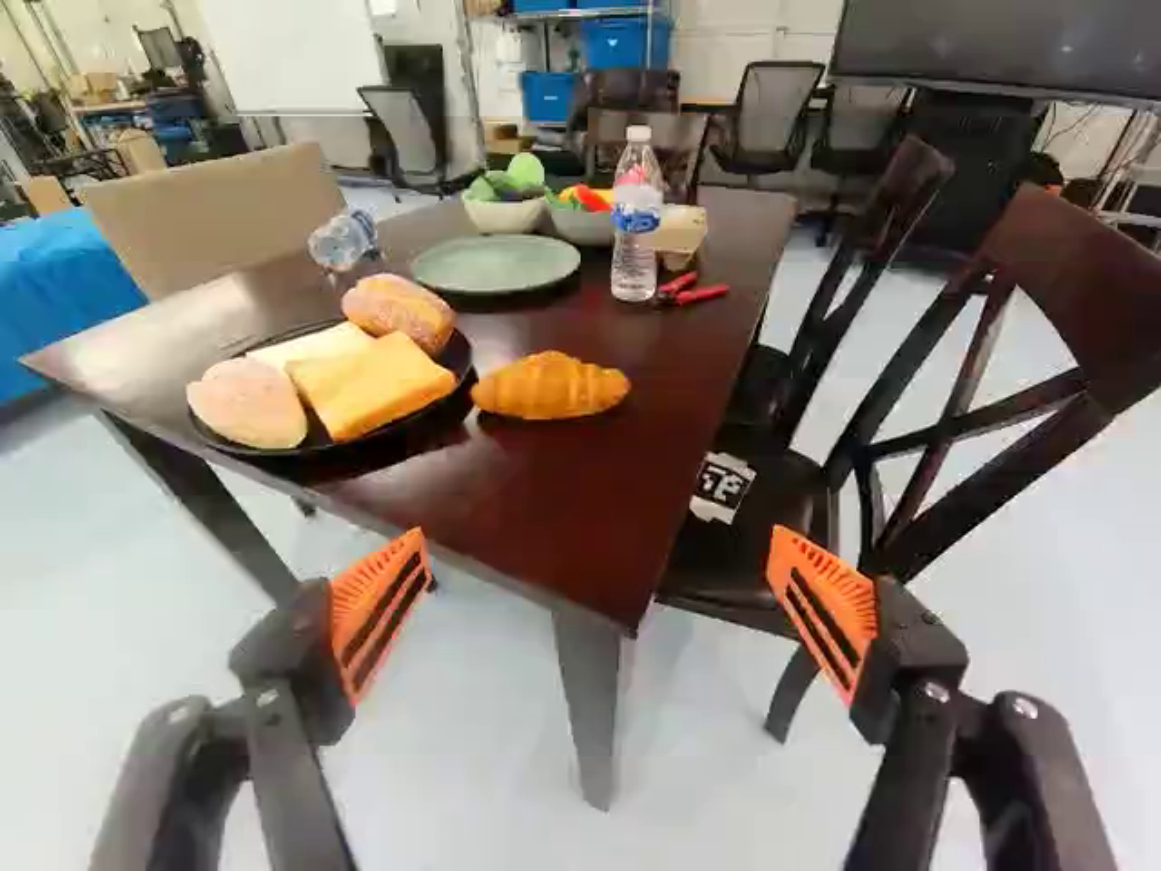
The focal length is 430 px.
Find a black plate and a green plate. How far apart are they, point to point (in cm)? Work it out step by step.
Black plate: at (448, 354), depth ≈ 47.0 cm
Green plate: at (474, 264), depth ≈ 69.5 cm
Gap across the image ≈ 19.9 cm
Depth gap = 69.5 − 47.0 = 22.5 cm
Distance = √(gap across the image² + depth gap²) = √(19.9² + 22.5²) = 30.0 cm
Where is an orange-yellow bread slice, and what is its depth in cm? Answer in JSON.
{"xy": [360, 391], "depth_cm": 36.9}
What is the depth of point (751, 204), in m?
1.02
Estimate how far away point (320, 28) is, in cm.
334.1
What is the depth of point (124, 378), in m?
0.44
